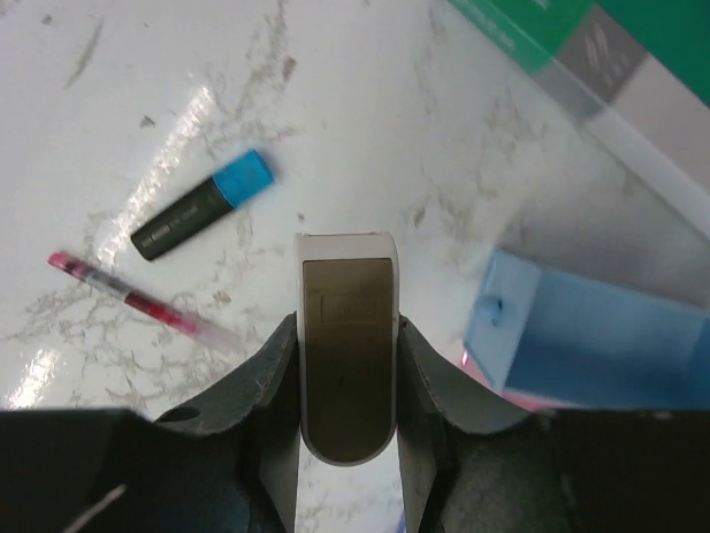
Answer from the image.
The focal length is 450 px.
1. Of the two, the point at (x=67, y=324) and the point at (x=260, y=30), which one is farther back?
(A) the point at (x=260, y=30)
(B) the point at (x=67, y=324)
(B) the point at (x=67, y=324)
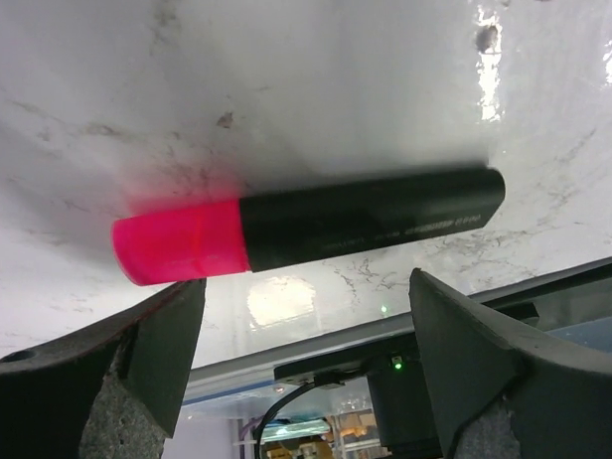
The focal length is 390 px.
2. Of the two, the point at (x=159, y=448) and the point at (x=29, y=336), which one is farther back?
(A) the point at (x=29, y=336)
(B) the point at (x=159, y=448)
(A) the point at (x=29, y=336)
